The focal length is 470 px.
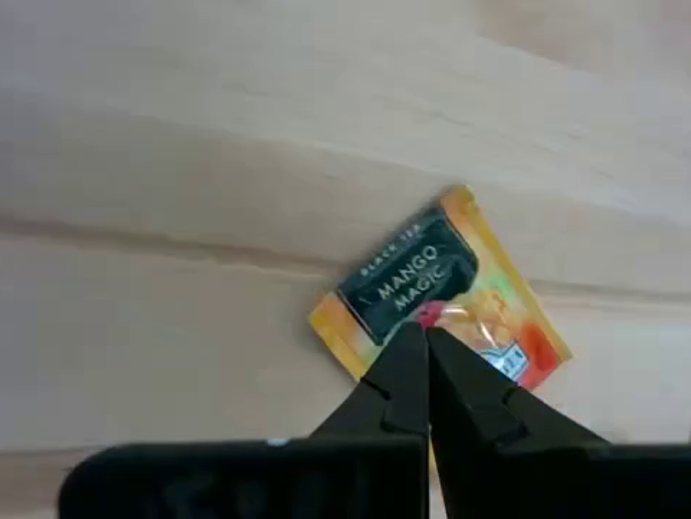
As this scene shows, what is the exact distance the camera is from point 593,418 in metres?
0.18

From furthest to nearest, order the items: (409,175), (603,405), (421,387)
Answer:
(603,405)
(409,175)
(421,387)

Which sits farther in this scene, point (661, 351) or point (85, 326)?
point (661, 351)

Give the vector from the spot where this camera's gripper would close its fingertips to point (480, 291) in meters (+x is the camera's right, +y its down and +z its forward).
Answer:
(0.025, -0.009, 0.043)

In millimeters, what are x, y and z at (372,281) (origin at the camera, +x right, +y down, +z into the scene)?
(8, 7, 140)

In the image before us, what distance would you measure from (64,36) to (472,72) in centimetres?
11.0

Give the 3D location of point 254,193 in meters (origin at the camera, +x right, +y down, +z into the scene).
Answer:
(-0.025, -0.018, 0.131)

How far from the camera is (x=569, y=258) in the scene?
16.6 centimetres

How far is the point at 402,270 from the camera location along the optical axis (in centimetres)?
14.2

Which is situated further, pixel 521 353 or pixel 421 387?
pixel 521 353

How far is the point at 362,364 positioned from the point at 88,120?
9.6 cm

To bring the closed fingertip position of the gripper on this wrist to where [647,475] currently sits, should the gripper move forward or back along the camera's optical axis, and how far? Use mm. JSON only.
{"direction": "back", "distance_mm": 75}

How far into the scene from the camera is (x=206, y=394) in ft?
0.44

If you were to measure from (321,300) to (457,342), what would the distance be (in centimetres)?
5.5

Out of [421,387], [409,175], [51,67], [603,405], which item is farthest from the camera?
[603,405]

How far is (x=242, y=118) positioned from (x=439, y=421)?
3.60 inches

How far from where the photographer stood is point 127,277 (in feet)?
0.41

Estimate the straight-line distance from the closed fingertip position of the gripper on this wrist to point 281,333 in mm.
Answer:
49

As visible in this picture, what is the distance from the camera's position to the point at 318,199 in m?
0.14

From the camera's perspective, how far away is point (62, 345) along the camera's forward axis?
0.12 meters

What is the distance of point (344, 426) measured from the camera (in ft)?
0.20

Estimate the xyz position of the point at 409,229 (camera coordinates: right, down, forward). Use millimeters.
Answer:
(20, -9, 142)

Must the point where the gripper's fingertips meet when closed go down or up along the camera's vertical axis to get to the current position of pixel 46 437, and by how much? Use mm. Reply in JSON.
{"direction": "down", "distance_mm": 25}

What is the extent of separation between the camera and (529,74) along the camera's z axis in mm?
150

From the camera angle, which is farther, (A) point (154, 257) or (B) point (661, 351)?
(B) point (661, 351)

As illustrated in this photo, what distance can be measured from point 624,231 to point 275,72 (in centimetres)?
14.0
